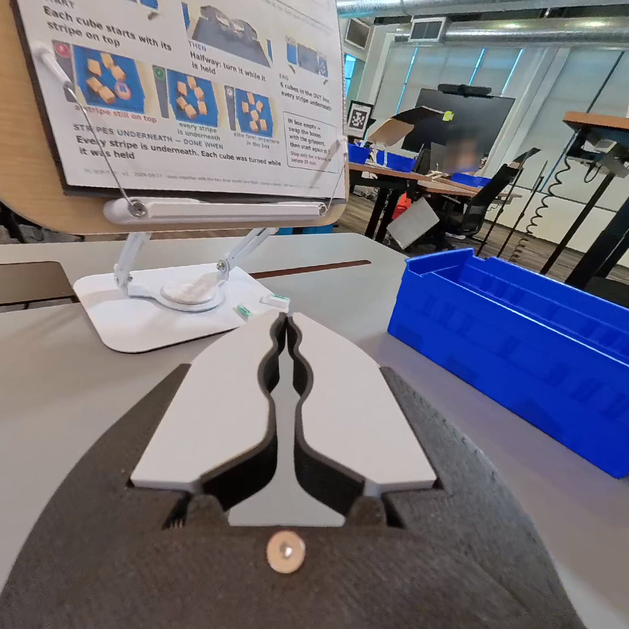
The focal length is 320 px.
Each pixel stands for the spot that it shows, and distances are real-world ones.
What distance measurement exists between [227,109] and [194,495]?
294mm

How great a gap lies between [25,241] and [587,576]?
2.351 m

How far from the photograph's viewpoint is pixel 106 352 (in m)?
0.280

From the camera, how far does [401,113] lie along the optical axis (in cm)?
237.4

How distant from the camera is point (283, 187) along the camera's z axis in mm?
316

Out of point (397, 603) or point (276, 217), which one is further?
point (276, 217)

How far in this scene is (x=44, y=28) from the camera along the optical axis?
0.596 ft

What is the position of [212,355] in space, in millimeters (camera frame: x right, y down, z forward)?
(-32, 13, 96)

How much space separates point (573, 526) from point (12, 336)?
49.2cm

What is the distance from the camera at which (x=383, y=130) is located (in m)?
2.522

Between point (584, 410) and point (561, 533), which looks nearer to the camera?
point (561, 533)

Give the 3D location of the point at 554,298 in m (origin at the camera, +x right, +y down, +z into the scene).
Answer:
(0.334, -0.021, 0.479)

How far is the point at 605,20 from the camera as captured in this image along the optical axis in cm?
468.5

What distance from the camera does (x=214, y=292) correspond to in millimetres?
408

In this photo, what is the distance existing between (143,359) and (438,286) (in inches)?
12.66

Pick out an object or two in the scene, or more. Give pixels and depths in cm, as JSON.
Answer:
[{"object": "white stand", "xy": [166, 309], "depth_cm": 35.9}, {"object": "table", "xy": [15, 386], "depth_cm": 22.4}, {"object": "instruction sheet", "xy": [179, 79], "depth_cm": 23.7}, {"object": "blue bin", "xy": [528, 350], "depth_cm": 33.0}]

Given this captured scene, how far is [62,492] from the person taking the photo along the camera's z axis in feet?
0.184
